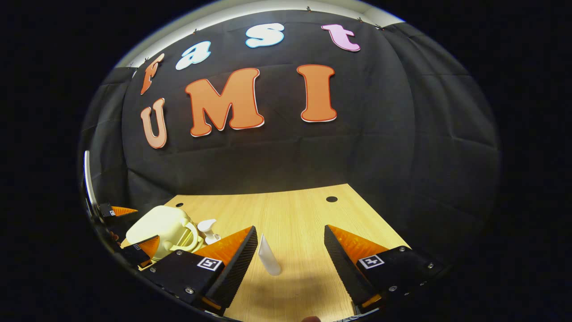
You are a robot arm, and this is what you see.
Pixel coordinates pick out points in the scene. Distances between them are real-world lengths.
Between the spot at (230, 149) and the spot at (289, 184), the distance is fourteen inches.
Measured from the camera, the closer of the spot at (289, 184) and the spot at (230, 149) is the spot at (230, 149).
Measured in 3D, the distance from the spot at (183, 79) to the spot at (315, 218) is thirty-seven inches.
The distance of the spot at (204, 95) from the spot at (397, 116) is about thirty-five inches.
Seen from the camera, the spot at (397, 116) lies at a depth of twenty inches.
Seen from the camera, the spot at (315, 218) lies at a depth of twenty inches.
